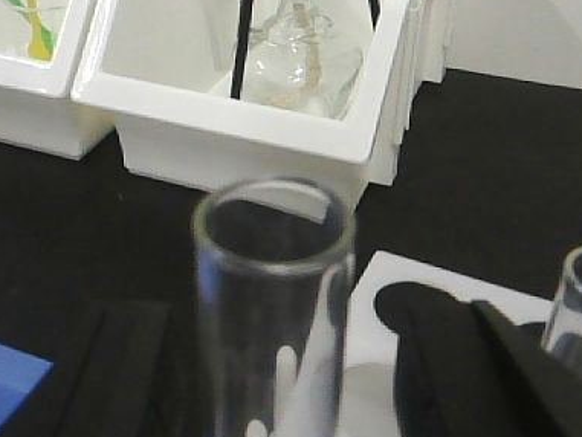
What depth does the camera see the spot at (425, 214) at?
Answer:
roughly 408 millimeters
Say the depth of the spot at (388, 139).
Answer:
roughly 381 millimeters
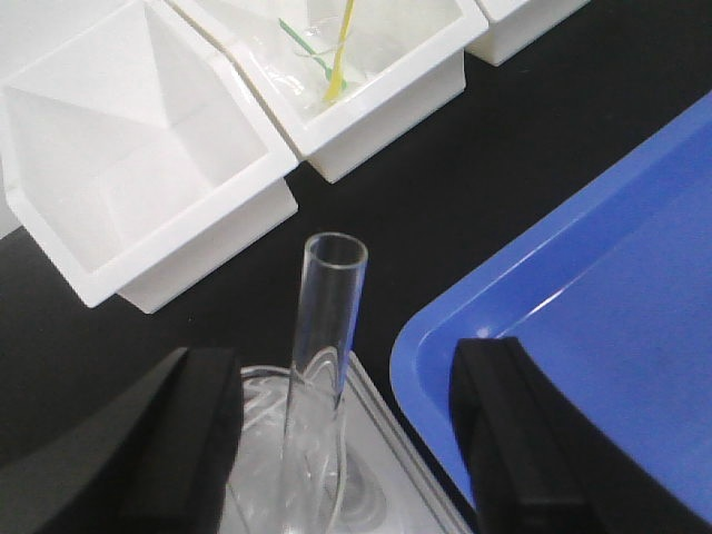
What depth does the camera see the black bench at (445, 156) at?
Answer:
roughly 380 millimeters
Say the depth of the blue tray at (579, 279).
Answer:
roughly 289 millimeters
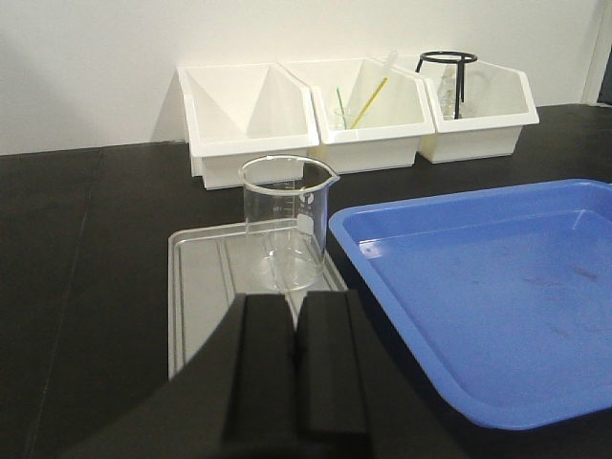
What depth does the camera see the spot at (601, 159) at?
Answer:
roughly 677 millimeters
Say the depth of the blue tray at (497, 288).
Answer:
roughly 405 millimeters
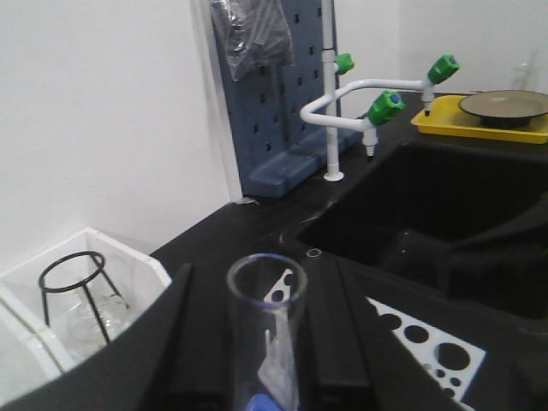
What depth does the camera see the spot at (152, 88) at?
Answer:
roughly 728 millimeters
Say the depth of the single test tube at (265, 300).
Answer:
roughly 101 millimeters
